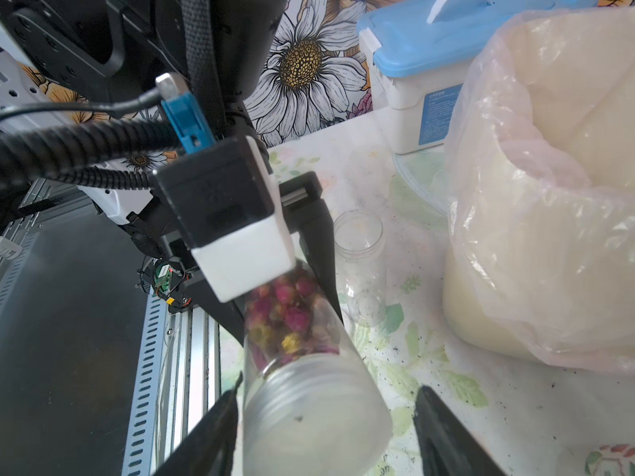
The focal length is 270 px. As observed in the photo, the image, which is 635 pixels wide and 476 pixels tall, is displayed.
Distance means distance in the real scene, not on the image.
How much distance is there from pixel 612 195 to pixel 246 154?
169 millimetres

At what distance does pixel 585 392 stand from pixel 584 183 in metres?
0.29

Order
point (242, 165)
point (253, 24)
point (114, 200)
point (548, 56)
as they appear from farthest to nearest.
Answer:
point (114, 200)
point (548, 56)
point (253, 24)
point (242, 165)

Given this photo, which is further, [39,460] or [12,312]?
[12,312]

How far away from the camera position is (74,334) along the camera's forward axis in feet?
1.58

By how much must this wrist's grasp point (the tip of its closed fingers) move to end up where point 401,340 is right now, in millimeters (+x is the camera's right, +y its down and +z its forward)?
(112, 78, 265)

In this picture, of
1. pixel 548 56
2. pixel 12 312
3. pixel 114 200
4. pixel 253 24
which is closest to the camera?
pixel 253 24

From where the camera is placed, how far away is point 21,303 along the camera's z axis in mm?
554

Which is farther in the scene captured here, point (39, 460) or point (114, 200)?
point (39, 460)

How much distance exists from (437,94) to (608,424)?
47.3cm

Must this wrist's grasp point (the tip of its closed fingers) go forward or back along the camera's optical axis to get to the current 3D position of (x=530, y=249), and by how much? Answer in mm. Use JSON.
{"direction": "forward", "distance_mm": 53}

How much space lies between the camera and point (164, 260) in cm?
50.7

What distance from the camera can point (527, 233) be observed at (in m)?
0.14

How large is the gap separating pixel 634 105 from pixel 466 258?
0.760ft

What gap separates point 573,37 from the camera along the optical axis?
9.06 inches

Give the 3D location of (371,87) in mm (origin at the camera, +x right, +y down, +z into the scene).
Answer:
(134, -343, 665)

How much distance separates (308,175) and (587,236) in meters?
0.15

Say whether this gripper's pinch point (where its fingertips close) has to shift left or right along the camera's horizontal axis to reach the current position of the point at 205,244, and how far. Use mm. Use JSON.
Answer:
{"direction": "left", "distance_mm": 37}

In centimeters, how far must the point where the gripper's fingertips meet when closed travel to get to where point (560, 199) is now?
14.5

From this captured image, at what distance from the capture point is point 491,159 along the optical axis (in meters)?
0.16

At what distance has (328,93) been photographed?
65.5 centimetres

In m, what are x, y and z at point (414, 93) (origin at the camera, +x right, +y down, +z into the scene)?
(0.165, -0.228, 0.457)

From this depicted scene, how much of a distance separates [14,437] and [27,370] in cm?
10.1

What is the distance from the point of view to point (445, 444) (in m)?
0.07

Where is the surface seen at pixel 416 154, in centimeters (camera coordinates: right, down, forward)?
(20.4, -15.8, 55.1)

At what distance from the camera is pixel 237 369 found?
0.39 metres

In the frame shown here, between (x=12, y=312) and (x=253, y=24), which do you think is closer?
(x=253, y=24)
